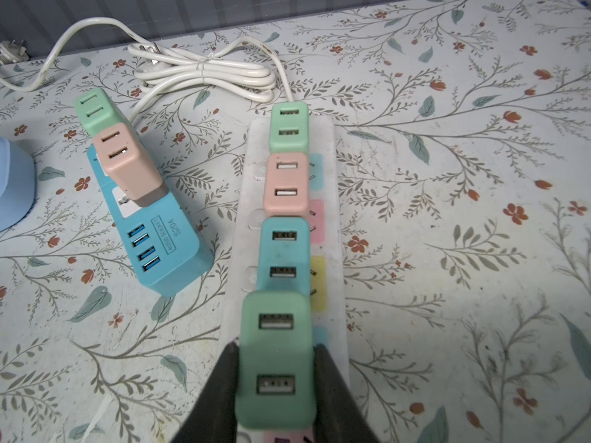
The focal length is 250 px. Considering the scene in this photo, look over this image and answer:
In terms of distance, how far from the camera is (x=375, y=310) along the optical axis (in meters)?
0.18

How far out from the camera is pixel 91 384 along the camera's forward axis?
0.546 feet

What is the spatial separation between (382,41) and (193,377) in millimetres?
392

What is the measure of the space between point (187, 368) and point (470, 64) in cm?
39.6

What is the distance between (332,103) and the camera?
0.905 feet

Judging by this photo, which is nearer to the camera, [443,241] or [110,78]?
[443,241]

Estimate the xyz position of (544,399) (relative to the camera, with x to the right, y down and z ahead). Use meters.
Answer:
(0.146, 0.099, 0.162)

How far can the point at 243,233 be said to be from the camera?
18.0 cm

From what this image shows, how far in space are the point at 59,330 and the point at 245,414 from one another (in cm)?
20.0

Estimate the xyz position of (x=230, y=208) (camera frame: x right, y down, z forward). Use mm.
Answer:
(-61, -11, 223)

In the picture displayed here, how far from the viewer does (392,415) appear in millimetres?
158

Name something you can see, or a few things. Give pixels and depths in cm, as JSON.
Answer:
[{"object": "green plug", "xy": [275, 360], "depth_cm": 8.3}, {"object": "white power strip", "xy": [244, 230], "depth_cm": 18.1}]

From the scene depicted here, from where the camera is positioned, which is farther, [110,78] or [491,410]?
[110,78]

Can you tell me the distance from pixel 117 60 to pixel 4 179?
0.22 m

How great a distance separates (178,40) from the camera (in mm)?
345

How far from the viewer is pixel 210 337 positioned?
0.585ft

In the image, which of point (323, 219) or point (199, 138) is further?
point (199, 138)

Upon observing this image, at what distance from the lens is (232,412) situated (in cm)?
7.6
